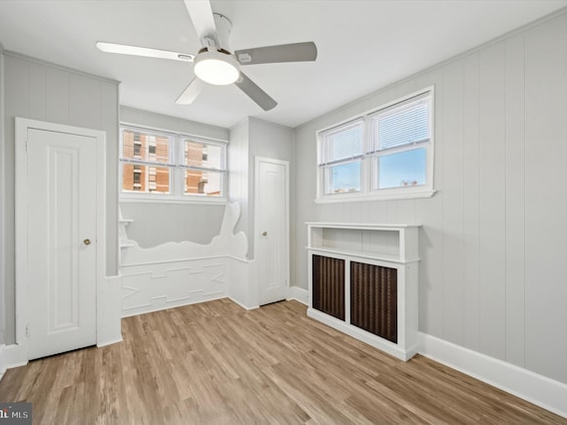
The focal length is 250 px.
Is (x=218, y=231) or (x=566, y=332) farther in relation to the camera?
(x=218, y=231)

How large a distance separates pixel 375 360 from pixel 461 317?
2.84 ft

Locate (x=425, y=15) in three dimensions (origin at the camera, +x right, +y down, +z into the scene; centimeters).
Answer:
(103, -143, 182)

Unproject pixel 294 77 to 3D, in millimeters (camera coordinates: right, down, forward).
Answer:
(121, -1435, 2658)

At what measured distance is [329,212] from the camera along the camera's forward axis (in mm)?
3612

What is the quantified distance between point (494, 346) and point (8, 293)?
4212mm

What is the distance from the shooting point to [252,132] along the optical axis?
3.79m

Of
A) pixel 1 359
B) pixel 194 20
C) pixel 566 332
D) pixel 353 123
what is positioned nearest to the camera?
pixel 194 20

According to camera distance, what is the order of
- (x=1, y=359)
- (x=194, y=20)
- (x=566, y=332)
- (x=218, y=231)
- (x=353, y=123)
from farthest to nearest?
1. (x=218, y=231)
2. (x=353, y=123)
3. (x=1, y=359)
4. (x=566, y=332)
5. (x=194, y=20)

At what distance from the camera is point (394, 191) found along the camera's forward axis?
2.82 m

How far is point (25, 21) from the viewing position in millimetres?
1883

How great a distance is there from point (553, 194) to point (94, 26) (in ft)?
12.0

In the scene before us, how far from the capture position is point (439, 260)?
2.42 meters

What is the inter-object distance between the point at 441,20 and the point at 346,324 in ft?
9.68

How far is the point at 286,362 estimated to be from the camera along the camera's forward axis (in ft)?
7.62

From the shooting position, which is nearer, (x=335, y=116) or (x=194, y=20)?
(x=194, y=20)

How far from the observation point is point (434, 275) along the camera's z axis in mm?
2454

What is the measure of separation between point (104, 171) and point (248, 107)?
1.88m

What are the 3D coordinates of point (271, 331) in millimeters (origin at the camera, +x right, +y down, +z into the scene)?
(-147, 1397, 2944)

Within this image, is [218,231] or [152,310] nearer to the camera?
[152,310]

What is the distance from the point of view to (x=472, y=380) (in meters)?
2.08

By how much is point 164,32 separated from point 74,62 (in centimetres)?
113

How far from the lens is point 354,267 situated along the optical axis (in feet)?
9.43
